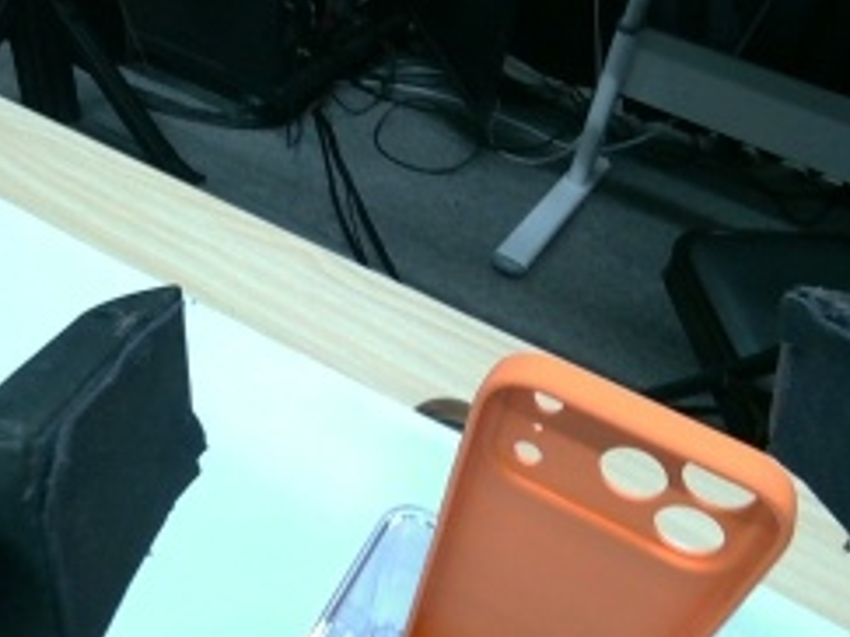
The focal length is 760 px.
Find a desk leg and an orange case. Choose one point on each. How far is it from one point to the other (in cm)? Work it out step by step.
Desk leg: pixel (519, 250), depth ≈ 150.7 cm
Orange case: pixel (603, 551), depth ≈ 19.9 cm
Gap in the image plane ≈ 19.7 cm
Depth gap = 150.7 - 19.9 = 130.8 cm
Total distance = sqrt(gap in the image plane^2 + depth gap^2) = sqrt(19.7^2 + 130.8^2) = 132.3 cm
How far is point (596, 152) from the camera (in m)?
1.66
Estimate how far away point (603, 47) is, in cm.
169.1
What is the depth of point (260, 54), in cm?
160.0
